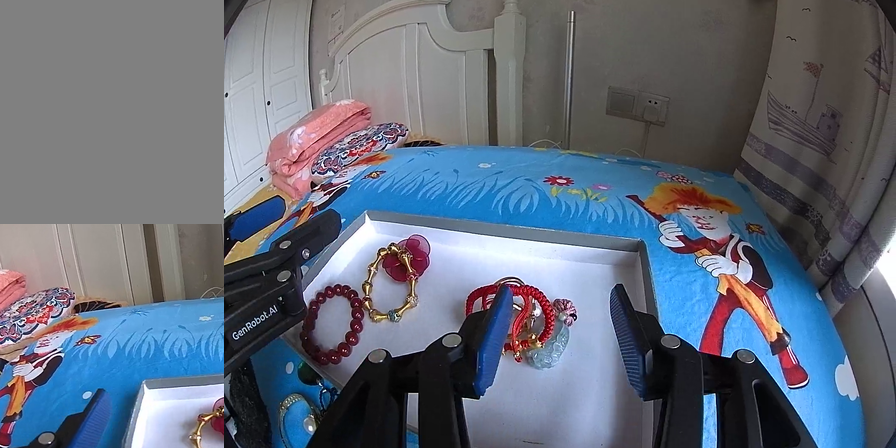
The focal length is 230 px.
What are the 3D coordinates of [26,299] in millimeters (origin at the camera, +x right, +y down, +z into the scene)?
(-350, -138, 868)

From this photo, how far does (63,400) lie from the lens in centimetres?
29.3

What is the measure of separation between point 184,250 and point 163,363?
0.583 metres

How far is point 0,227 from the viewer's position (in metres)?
1.099

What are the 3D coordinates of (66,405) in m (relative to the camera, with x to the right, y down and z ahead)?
(-0.062, 0.087, 0.283)

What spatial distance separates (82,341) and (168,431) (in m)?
0.249

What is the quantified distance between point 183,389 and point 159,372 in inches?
2.62

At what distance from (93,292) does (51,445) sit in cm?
93.5

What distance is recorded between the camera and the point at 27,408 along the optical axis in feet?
0.975

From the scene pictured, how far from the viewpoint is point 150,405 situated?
0.230 m

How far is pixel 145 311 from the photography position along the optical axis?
44.4cm

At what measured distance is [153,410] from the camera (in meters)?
0.225

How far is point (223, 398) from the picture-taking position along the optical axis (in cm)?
19.3

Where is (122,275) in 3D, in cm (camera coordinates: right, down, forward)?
(3.3, -23.1, 87.2)

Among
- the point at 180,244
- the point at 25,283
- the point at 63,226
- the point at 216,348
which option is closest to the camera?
the point at 216,348

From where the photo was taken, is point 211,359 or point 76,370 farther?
point 76,370

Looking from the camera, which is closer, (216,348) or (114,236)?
(216,348)

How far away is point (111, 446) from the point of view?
21.1 cm

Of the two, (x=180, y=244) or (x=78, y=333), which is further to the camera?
(x=180, y=244)

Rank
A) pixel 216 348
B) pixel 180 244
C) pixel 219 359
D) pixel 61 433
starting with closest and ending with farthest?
pixel 61 433, pixel 219 359, pixel 216 348, pixel 180 244

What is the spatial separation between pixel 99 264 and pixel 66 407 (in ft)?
2.364

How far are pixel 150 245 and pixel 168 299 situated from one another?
0.690ft

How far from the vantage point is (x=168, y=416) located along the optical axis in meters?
0.215
